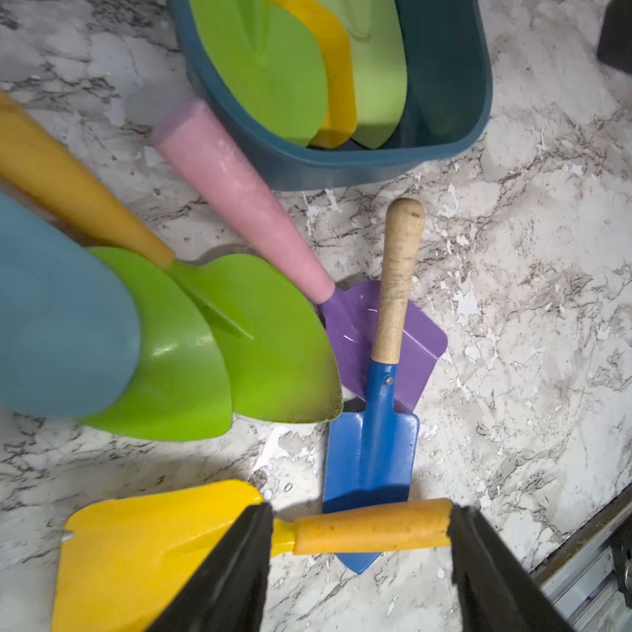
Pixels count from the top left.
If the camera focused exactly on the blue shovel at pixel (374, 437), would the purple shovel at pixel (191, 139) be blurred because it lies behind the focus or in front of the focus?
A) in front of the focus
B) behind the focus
A
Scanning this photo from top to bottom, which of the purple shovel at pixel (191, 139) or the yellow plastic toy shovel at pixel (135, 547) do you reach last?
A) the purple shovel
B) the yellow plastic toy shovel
B
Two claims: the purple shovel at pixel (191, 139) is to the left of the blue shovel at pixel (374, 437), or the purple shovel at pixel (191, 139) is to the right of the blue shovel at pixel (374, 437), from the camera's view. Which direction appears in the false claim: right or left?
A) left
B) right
B
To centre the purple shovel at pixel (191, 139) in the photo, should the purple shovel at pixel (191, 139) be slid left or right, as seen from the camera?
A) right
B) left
A
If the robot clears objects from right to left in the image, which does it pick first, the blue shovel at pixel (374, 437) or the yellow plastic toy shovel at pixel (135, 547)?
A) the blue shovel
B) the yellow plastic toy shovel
A
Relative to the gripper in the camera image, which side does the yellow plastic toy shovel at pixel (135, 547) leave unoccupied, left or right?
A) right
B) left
A
